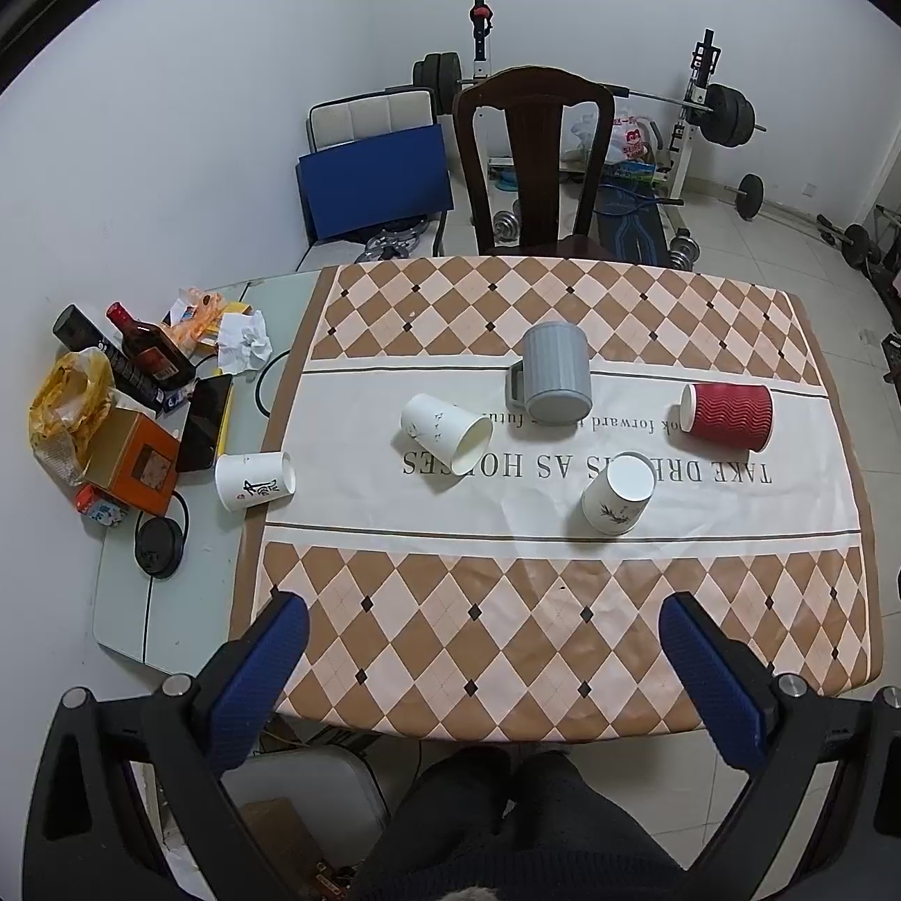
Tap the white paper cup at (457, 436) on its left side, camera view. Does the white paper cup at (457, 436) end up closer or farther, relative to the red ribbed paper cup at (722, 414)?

Closer.

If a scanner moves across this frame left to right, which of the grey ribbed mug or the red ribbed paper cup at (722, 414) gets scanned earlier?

The grey ribbed mug.

